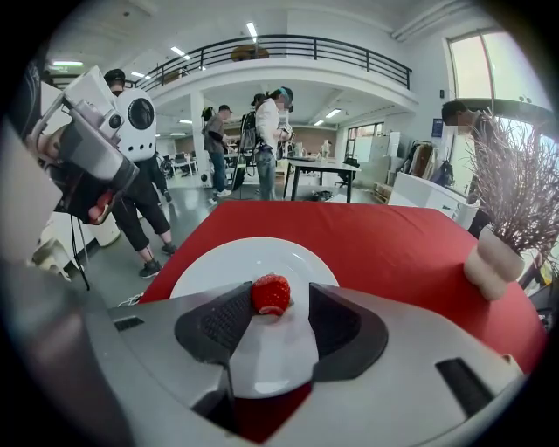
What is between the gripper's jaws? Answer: A red strawberry is between the gripper's jaws.
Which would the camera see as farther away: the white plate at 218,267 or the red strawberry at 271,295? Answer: white plate
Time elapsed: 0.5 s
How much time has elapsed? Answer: 0.5 s
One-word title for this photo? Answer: Strawberry
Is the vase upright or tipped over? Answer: Upright
